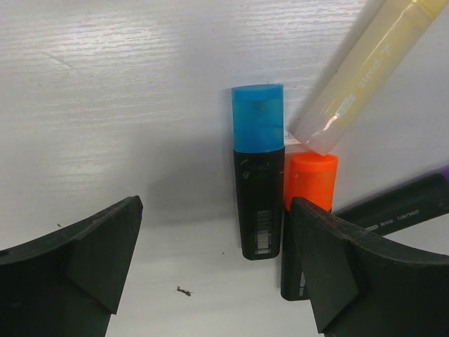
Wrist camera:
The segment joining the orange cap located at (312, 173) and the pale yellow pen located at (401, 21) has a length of 8 cm.
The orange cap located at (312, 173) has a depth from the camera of 15 cm.
